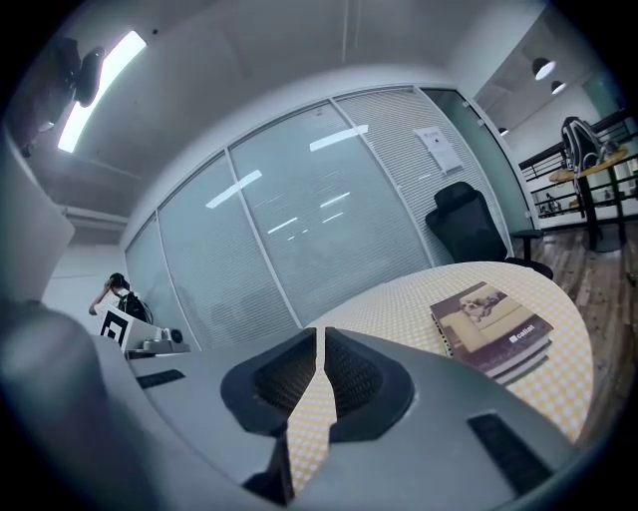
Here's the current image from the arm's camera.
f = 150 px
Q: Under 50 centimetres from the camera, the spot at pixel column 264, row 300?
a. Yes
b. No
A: b. No
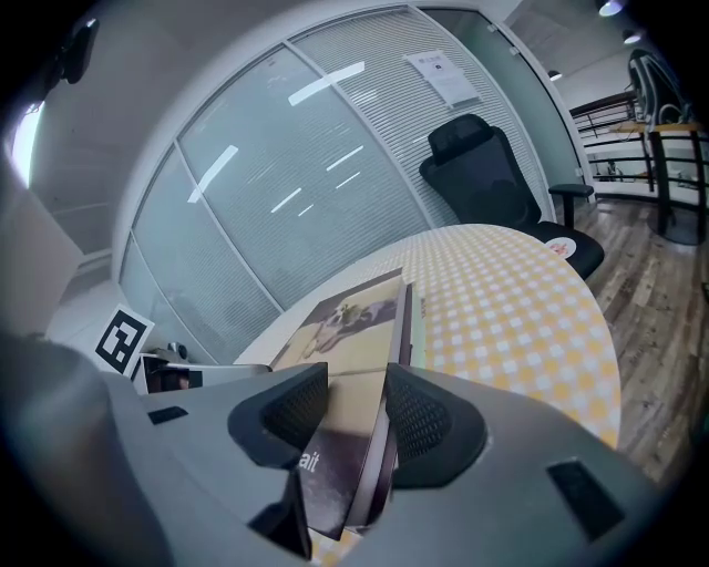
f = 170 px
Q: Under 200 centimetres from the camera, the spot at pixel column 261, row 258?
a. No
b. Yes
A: b. Yes
